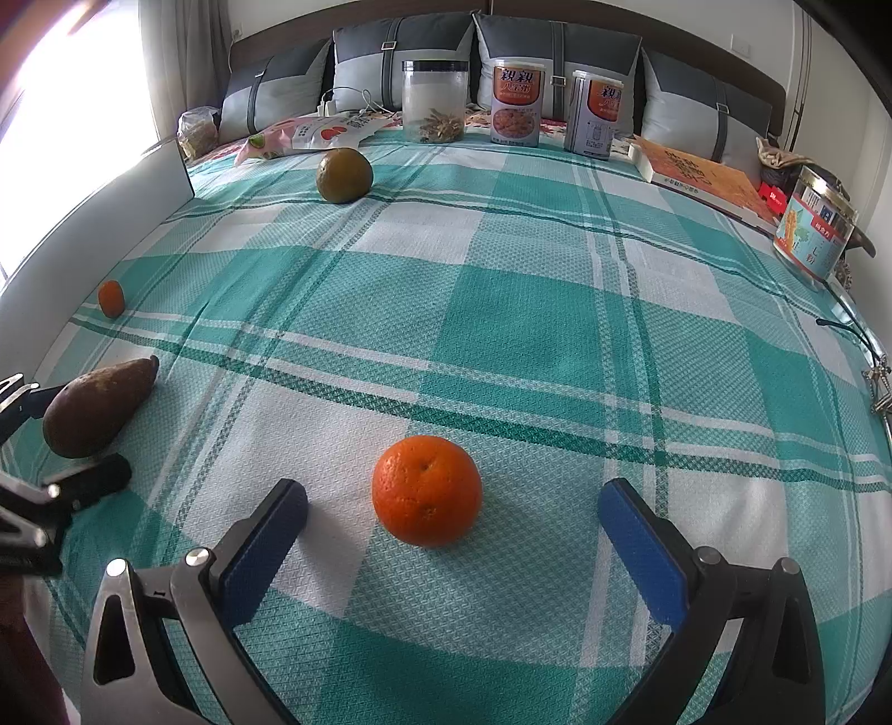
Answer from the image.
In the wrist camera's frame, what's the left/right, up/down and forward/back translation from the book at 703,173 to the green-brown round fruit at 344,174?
425 millimeters left; 122 millimeters down; 81 millimeters back
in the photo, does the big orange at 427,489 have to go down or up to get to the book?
up
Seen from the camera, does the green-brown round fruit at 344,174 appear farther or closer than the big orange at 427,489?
farther
